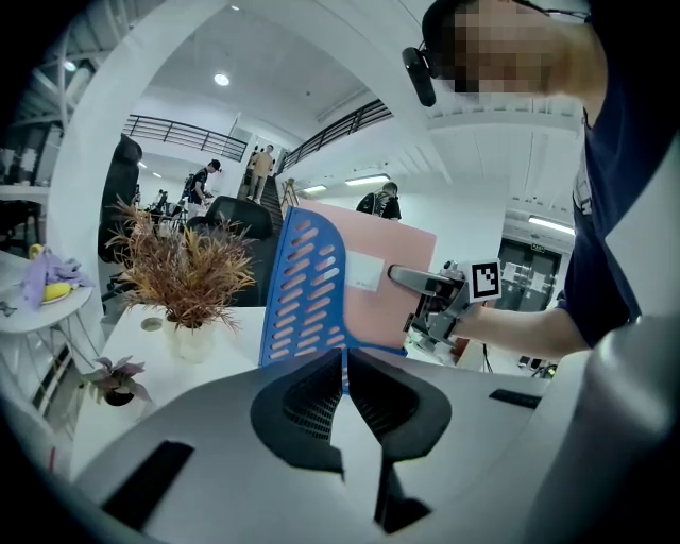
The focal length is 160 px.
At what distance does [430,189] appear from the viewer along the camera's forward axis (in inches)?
99.92

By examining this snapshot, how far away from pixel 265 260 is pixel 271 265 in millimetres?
47

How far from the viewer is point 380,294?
26.1 cm

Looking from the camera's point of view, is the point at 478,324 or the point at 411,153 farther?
the point at 411,153

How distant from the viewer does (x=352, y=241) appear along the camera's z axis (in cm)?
25.6

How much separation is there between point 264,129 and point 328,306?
27.740 feet

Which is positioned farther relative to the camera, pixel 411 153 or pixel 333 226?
pixel 411 153

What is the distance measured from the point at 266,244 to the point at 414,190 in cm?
301.6

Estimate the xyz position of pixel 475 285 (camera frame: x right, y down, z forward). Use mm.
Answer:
(205, 23, 202)

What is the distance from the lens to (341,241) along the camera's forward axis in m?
0.245

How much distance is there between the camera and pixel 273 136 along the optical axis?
5.616 meters

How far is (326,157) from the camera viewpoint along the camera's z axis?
10.433 feet

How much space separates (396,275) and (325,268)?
0.368ft

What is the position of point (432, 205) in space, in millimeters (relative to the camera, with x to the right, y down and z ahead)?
(1627, -1150, 2497)

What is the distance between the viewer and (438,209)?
7.967 feet

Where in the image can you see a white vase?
(192, 341)

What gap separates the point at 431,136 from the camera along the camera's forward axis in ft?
4.936

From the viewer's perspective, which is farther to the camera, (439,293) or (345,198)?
(345,198)
